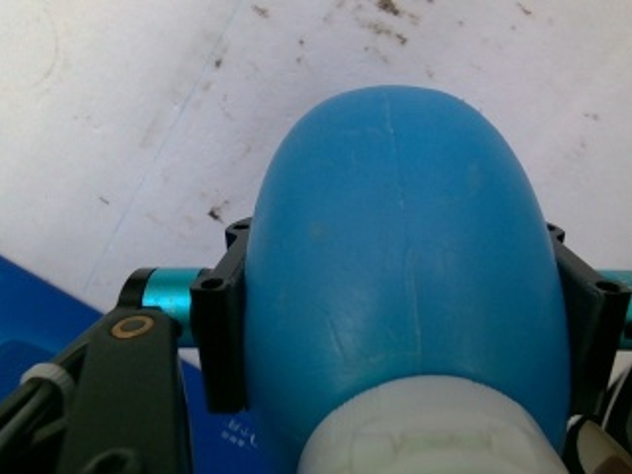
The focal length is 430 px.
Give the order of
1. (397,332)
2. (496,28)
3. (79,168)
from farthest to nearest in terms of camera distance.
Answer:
(79,168)
(496,28)
(397,332)

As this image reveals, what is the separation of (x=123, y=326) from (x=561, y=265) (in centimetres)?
8.5

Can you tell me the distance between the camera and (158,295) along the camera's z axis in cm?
8.8

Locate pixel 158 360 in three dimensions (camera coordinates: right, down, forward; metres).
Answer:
(-0.023, 0.019, 0.066)

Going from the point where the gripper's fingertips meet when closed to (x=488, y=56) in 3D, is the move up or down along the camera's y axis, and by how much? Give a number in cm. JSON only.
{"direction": "up", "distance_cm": 9.6}

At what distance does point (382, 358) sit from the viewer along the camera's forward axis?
2.57 inches

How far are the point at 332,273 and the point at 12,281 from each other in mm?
227

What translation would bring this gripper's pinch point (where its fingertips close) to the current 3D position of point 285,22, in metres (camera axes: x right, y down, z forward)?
(-0.033, -0.109, 0.092)

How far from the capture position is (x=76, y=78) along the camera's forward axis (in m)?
0.218

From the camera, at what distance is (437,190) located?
0.076 metres

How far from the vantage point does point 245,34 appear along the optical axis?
20.7 centimetres

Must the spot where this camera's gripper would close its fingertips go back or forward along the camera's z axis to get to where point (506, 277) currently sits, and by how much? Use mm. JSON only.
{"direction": "back", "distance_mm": 40}

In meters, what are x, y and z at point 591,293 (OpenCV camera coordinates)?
(0.051, 0.010, 0.075)

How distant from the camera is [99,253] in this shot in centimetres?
24.3

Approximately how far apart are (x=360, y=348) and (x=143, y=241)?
200 mm

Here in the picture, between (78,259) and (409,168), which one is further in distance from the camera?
(78,259)

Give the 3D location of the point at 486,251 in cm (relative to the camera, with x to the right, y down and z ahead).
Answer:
(3.0, 0.3, 7.3)

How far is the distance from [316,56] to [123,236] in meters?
0.139

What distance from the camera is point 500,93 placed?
208mm

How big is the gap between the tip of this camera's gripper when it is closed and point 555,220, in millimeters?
161

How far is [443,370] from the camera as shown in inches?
2.53

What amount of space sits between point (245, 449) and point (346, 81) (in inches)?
7.68

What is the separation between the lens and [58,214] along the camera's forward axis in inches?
9.34

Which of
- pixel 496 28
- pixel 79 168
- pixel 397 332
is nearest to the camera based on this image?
pixel 397 332

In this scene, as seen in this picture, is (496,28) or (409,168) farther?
(496,28)

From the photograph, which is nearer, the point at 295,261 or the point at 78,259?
the point at 295,261

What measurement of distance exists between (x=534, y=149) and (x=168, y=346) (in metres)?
0.209
